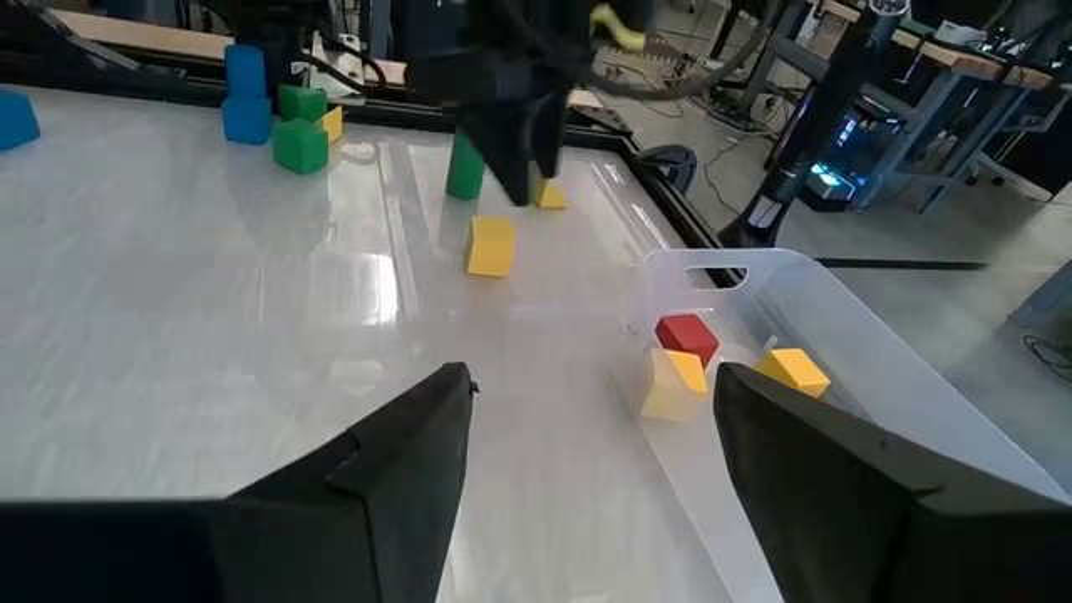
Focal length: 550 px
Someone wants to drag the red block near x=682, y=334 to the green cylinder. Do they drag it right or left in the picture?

left

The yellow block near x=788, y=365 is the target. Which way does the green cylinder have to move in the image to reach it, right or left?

right

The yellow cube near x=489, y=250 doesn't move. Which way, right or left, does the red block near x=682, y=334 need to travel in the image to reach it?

left

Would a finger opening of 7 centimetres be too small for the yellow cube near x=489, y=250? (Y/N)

N

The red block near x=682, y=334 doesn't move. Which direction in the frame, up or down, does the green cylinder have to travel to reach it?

down

